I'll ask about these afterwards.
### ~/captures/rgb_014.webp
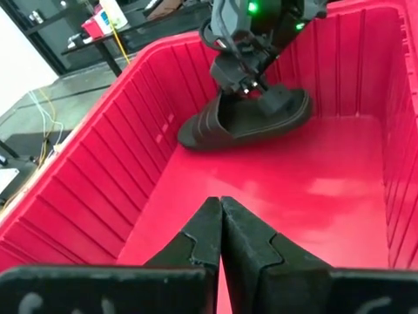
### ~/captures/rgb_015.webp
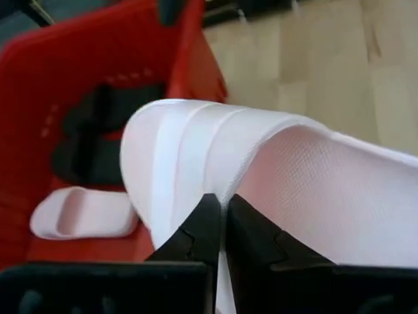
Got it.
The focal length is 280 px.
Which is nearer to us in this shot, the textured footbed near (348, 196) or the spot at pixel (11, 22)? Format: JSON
{"result": "textured footbed near (348, 196)"}
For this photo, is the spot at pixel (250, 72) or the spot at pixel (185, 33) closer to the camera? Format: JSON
{"result": "spot at pixel (185, 33)"}
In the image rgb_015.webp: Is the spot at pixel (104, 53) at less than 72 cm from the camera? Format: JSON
{"result": true}
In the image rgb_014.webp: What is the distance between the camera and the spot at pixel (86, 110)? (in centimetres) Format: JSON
{"result_cm": 342.1}
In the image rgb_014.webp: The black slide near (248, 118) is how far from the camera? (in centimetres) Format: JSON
{"result_cm": 50.4}
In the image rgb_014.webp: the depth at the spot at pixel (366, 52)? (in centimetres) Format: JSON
{"result_cm": 45.0}
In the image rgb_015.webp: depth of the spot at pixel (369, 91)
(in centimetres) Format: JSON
{"result_cm": 44.3}
